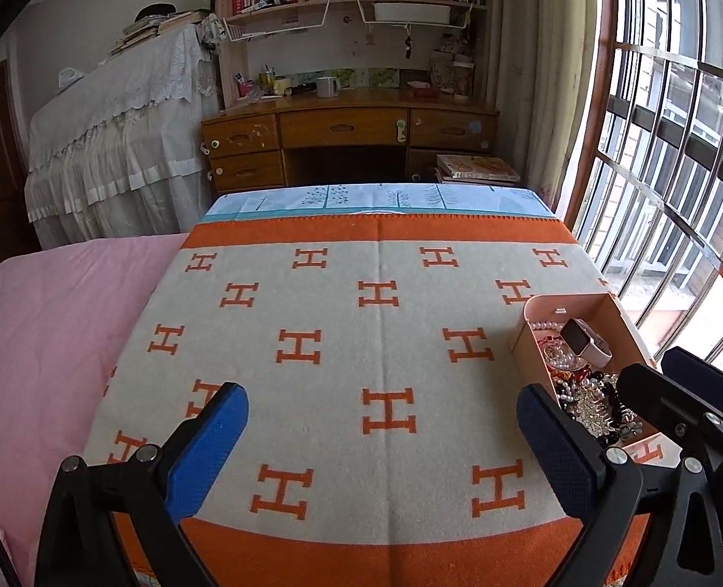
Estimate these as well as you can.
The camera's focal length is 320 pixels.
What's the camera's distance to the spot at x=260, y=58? 128.2 centimetres.
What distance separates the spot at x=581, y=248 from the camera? 43.1 centimetres.
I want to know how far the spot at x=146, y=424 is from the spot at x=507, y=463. 34.2 centimetres.
